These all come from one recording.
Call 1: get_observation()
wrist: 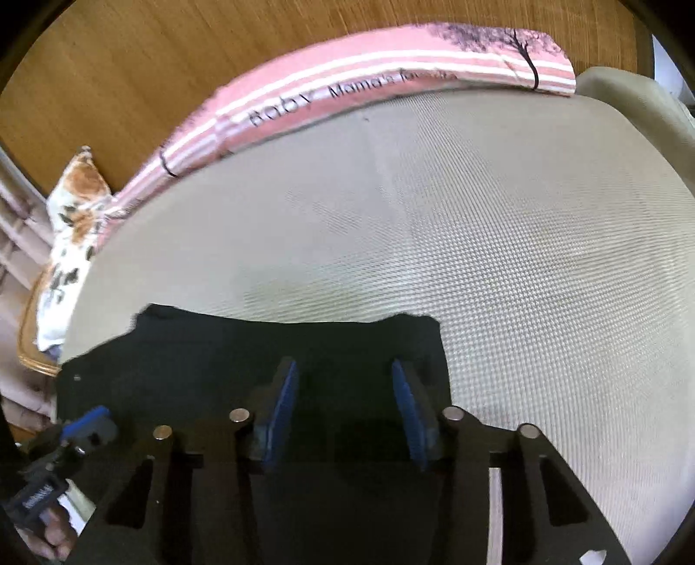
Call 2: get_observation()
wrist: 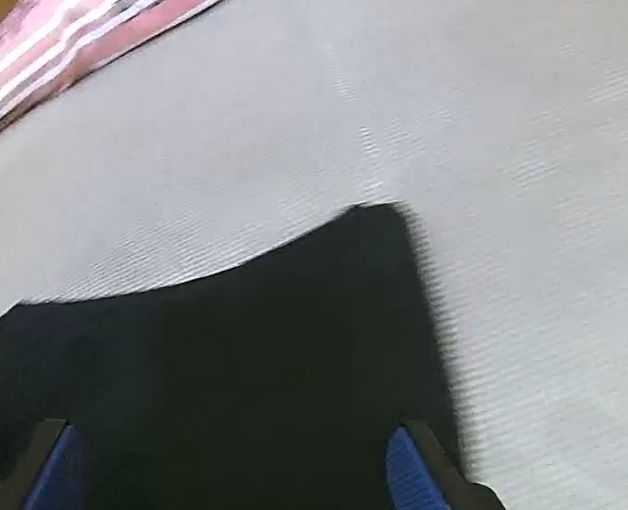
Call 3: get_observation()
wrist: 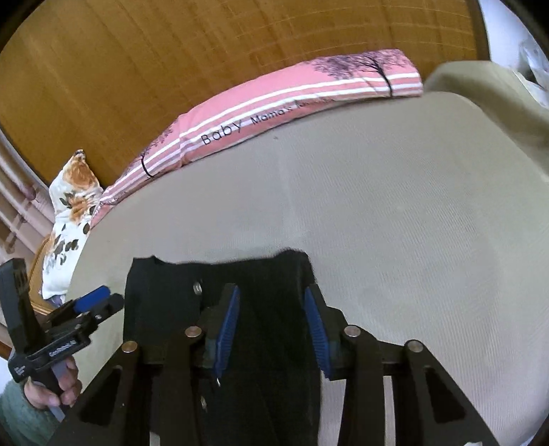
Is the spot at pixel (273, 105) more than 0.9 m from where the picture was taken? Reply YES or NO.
NO

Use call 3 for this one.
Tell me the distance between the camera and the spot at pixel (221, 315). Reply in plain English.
It's roughly 0.085 m from the lens.

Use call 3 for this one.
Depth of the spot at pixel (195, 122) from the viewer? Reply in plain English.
I'd say 0.413 m.

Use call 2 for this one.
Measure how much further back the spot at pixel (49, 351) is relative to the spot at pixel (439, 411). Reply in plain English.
It's 0.108 m deeper.

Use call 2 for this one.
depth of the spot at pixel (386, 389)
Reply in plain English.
It's about 0.205 m away.

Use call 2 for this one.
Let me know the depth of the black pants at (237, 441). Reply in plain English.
The camera is 0.219 m from the black pants at (237, 441).

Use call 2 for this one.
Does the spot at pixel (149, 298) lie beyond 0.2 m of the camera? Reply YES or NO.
YES

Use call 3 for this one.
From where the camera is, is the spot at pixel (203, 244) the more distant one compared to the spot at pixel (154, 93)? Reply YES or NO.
NO

